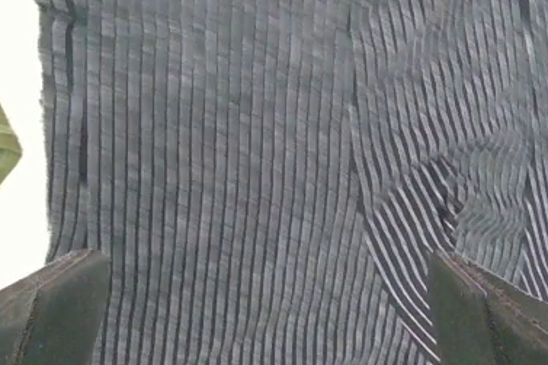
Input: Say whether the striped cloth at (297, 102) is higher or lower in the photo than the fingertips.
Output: In the photo, the striped cloth at (297, 102) appears higher than the fingertips.
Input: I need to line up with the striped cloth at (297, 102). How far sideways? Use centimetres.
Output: Roughly 0.9 centimeters right.
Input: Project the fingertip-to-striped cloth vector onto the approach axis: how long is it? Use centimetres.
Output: 10.6 centimeters along the approach axis.
